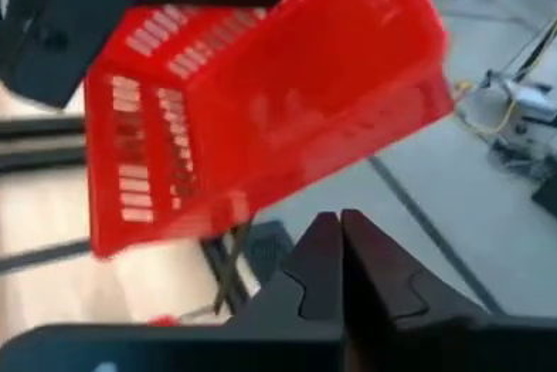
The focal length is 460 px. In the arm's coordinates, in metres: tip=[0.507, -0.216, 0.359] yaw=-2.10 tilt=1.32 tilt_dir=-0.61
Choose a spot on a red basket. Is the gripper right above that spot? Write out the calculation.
Red basket: pixel (244, 100)
Spot straight below the gripper: below the image
Error right in the image ~ -0.022 m
Error up in the image ~ 0.129 m
Image right, in the arm's axes = (cos(yaw), sin(yaw)) = (cos(-2.10), sin(-2.10)) = (-0.505, -0.863)
Image up, in the arm's axes = (-sin(yaw), cos(yaw)) = (0.863, -0.505)
Move = error right * image right + error up * image up = -0.022 * (-0.505, -0.863) + 0.129 * (0.863, -0.505) = (0.122, -0.046) m
New position = tip + move = (0.507, -0.216) + (0.122, -0.046) = (0.629, -0.262) m
Distance to move = sqrt(0.122**2 + (-0.046)**2) = 0.130 m
Lined up (within 0.02 m)? 0.130 >= 0.02, so no
